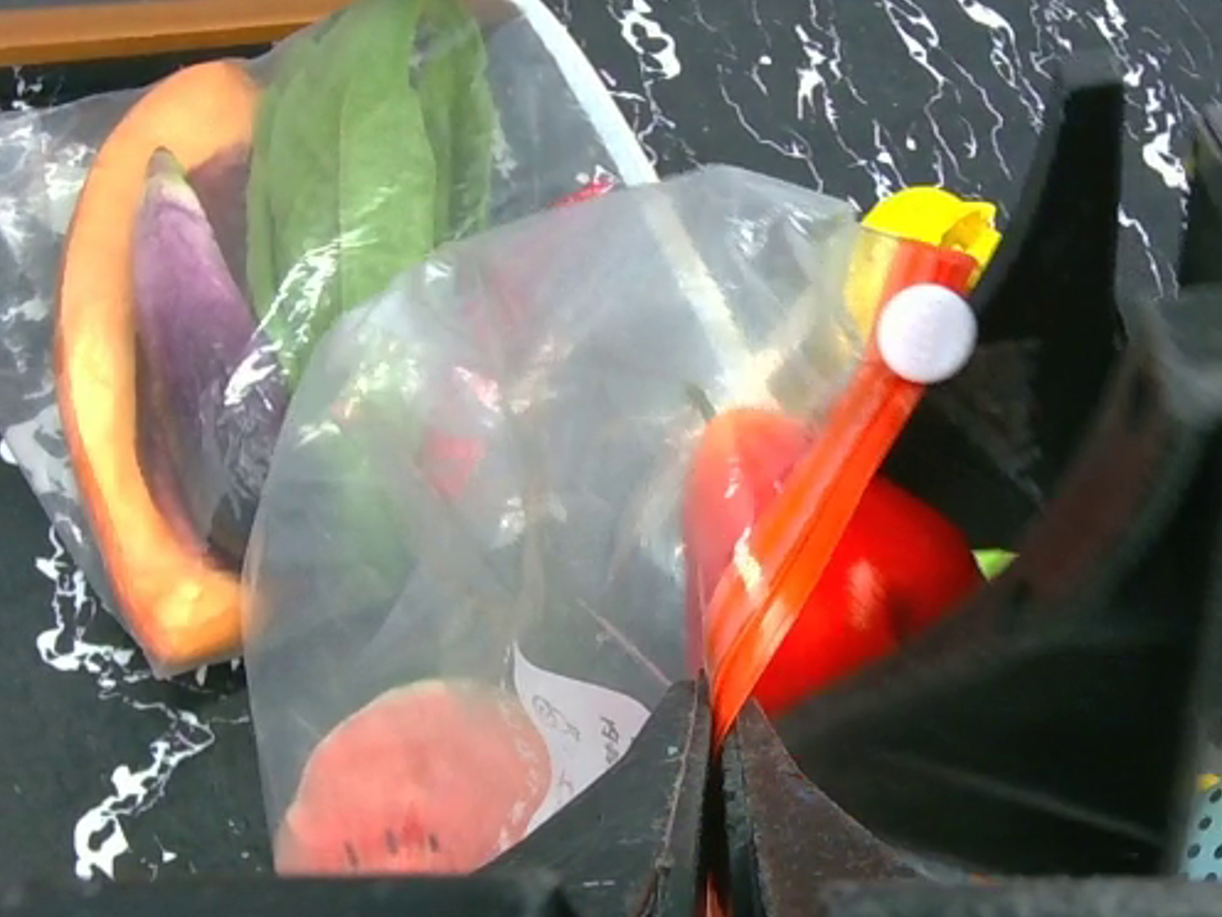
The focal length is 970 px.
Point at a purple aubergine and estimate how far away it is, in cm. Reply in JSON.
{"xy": [210, 380], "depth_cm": 32.4}
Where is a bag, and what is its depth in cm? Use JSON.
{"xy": [166, 242], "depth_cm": 33.6}
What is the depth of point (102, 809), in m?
0.335
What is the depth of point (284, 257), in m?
0.354
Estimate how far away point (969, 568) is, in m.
0.197
